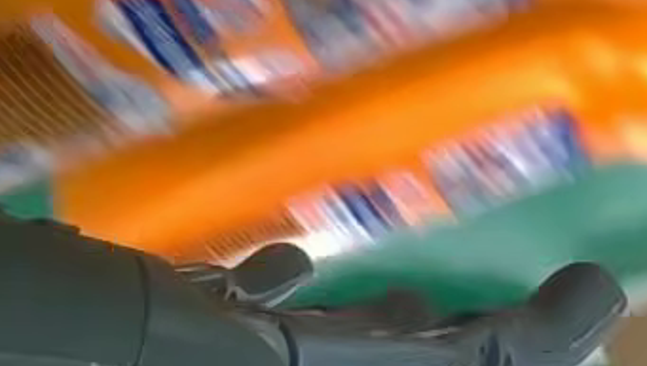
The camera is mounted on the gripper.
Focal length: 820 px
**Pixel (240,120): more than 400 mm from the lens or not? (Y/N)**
N

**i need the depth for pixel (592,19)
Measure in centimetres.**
24.6 cm

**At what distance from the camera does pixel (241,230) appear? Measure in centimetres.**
28.3 cm

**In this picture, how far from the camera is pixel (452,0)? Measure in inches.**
7.2 in

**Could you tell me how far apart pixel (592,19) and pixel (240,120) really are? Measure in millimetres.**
117 mm

